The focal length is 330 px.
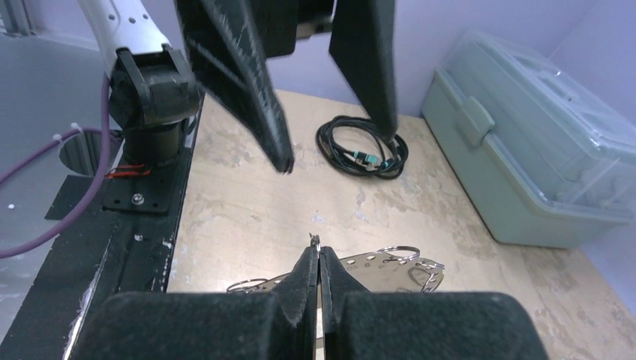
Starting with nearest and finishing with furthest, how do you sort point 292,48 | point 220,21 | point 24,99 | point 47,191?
point 220,21 < point 292,48 < point 47,191 < point 24,99

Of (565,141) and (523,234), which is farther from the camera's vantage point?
(523,234)

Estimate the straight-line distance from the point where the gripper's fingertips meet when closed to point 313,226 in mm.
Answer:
305

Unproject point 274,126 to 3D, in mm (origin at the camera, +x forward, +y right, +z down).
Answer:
(134, -21, -24)

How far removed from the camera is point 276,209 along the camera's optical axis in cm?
45.2

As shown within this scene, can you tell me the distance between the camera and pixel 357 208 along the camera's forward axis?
0.502m

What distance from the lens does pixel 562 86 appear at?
22.18 inches

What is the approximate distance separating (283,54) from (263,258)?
0.266 m

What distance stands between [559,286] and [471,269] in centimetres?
16.8

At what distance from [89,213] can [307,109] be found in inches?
16.48

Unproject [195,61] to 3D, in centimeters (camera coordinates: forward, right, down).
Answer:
(16.3, -6.5, -6.2)

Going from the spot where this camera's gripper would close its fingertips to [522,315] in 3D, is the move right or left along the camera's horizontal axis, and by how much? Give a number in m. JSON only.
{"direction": "right", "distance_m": 0.022}

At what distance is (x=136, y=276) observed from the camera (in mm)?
329

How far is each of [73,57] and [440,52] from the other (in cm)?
69.8

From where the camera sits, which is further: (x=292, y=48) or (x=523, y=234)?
(x=523, y=234)

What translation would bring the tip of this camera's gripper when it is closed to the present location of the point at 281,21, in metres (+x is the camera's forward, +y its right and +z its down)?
(0.024, -0.021, -0.113)

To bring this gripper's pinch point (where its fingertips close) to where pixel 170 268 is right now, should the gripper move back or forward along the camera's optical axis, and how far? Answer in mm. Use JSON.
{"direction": "forward", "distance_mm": 203}

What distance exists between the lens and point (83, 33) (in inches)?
22.42

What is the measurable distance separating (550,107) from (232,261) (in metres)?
0.497

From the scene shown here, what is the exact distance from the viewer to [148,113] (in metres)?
0.335

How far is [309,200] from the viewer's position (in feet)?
1.587

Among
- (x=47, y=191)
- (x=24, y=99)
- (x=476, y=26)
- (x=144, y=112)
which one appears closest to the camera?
(x=144, y=112)

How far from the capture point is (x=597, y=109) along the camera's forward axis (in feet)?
1.707

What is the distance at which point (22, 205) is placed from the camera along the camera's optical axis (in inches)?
13.36

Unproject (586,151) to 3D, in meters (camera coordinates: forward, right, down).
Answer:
(0.417, 0.339, -0.042)

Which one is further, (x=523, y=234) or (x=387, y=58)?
(x=523, y=234)

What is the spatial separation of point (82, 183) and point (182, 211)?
0.380 feet
